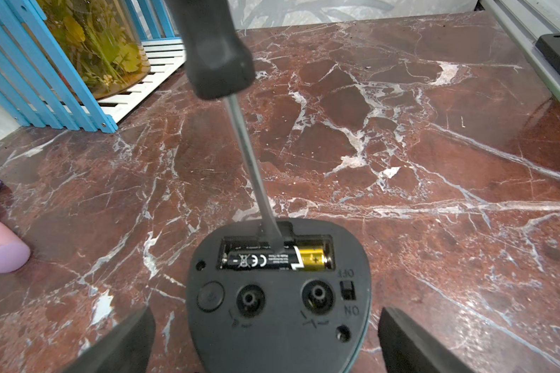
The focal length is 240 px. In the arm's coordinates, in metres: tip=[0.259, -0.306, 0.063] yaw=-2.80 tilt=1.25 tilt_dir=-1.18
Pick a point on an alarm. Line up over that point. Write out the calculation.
Alarm: at (279, 342)
Spot straight below the gripper: (266, 322)
Gap right in the picture ≈ 0.005 m
Gap up in the picture ≈ -0.006 m
Picture right, in the arm's axes = (cos(yaw), sin(yaw)) = (cos(-2.80), sin(-2.80)) = (-0.942, -0.335)
Picture up, in the arm's axes = (-sin(yaw), cos(yaw)) = (0.335, -0.942)
Move = gap right × picture right + gap up × picture up = 0.005 × (-0.942, -0.335) + (-0.006) × (0.335, -0.942) = (-0.007, 0.004) m
New position = tip + move = (0.259, -0.306) + (-0.007, 0.004) = (0.252, -0.302) m
Length of the move = √((-0.007)² + 0.004²) = 0.008 m
Already lined up (within 0.02 m)? 0.008 < 0.02, so yes
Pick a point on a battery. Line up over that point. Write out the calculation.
Battery: at (275, 259)
Spot straight below the gripper: (266, 322)
Gap right in the picture ≈ 0.005 m
Gap up in the picture ≈ 0.027 m
Picture right, in the arm's axes = (cos(yaw), sin(yaw)) = (cos(-2.80), sin(-2.80)) = (-0.942, -0.335)
Picture up, in the arm's axes = (-sin(yaw), cos(yaw)) = (0.335, -0.942)
Move = gap right × picture right + gap up × picture up = 0.005 × (-0.942, -0.335) + 0.027 × (0.335, -0.942) = (0.004, -0.027) m
New position = tip + move = (0.259, -0.306) + (0.004, -0.027) = (0.263, -0.333) m
Length of the move = √(0.004² + (-0.027)²) = 0.027 m
Already lined up (within 0.02 m)? 0.027 ≥ 0.02, so no
